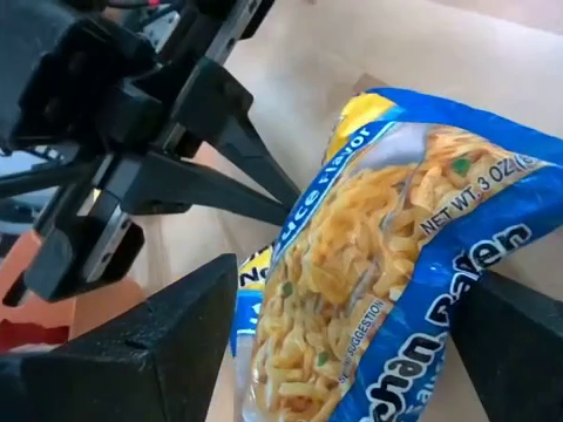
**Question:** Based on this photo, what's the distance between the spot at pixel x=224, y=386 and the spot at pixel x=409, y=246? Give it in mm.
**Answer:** 132

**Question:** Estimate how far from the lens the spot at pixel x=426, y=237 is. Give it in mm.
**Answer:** 87

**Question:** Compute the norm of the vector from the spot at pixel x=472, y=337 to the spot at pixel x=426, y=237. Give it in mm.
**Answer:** 25

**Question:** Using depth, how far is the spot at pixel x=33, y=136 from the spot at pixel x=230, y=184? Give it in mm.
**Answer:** 73

